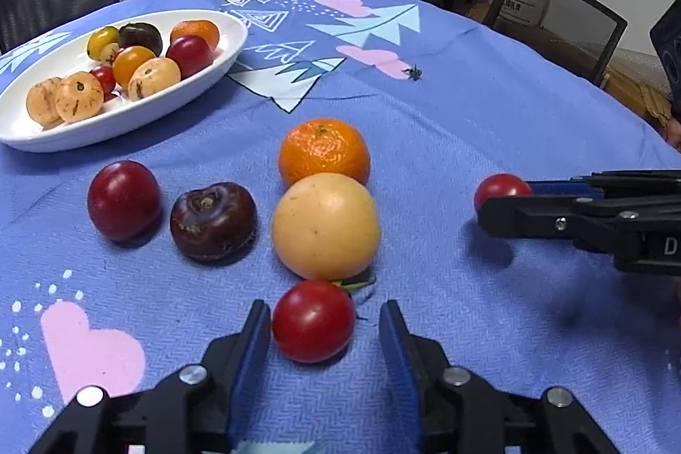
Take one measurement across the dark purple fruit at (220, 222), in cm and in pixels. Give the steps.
Actual span ≈ 4.2 cm
Edges: (171, 236), (257, 213)
Apparent span = √((257 − 171)² + (236 − 213)²) = 89 px
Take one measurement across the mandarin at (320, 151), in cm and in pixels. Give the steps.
Actual span ≈ 4.4 cm
Edges: (279, 153), (368, 150)
Apparent span = √((368 − 279)² + (153 − 150)²) = 89 px
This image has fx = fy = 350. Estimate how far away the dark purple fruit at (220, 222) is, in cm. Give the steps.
Distance = focal length × actual span / apparent span = 350 × 4.2 / 89 = 16.5 cm
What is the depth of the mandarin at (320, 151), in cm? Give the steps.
Distance = focal length × actual span / apparent span = 350 × 4.4 / 89 = 17.3 cm
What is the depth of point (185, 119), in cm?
23.4
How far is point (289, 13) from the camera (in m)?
0.408
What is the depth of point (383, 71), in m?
0.297
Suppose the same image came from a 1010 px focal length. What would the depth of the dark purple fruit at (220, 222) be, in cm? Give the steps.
Distance = focal length × actual span / apparent span = 1010 × 4.2 / 89 = 47.7 cm
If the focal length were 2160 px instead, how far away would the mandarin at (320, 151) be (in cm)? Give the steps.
Distance = focal length × actual span / apparent span = 2160 × 4.4 / 89 = 106.8 cm
